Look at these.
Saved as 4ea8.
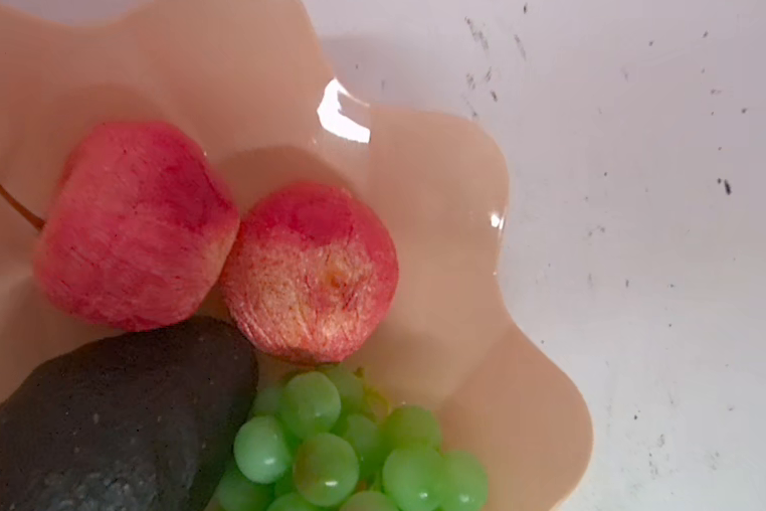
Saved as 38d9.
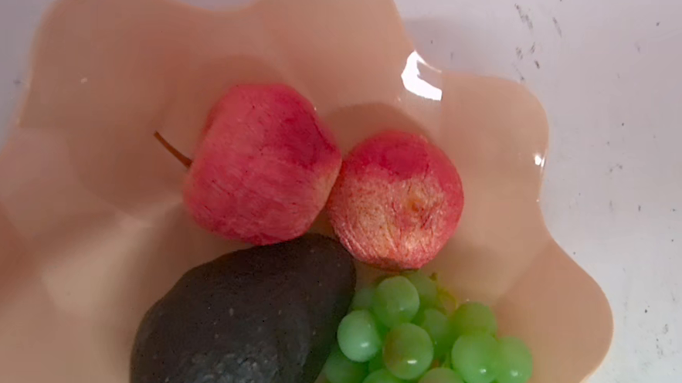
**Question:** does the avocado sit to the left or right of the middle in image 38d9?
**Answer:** left

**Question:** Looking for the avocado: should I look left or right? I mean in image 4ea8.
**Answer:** left

